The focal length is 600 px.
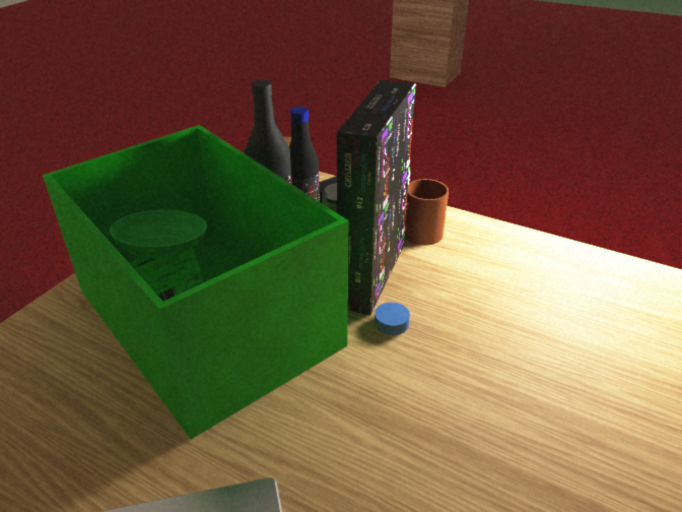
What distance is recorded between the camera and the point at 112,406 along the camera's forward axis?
79.3cm

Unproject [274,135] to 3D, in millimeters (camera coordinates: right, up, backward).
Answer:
(-106, 191, -950)

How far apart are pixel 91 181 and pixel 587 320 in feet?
2.566

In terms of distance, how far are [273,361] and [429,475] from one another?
9.41 inches

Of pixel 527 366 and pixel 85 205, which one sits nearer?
pixel 527 366

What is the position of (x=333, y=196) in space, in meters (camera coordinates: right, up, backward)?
(-0.013, 0.095, -0.969)

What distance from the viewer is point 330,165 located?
266.9 centimetres

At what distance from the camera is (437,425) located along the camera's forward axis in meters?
0.775

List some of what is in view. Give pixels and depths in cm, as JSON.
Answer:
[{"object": "cylinder", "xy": [392, 318], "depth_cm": 90.5}, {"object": "bowl", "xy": [158, 233], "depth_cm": 94.5}, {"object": "box", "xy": [374, 187], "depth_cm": 80.3}, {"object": "mug", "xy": [425, 211], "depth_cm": 104.8}]

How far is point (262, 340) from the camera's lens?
755 mm

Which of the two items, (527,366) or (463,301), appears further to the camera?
(463,301)

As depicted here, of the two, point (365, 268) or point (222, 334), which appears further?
point (365, 268)

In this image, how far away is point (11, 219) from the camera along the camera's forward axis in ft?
7.616

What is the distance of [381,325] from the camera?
2.961 feet

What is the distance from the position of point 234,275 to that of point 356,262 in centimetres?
25.9

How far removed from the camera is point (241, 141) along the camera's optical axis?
2.864 metres

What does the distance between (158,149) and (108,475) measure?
0.497 m

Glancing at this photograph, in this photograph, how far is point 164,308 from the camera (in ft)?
2.054
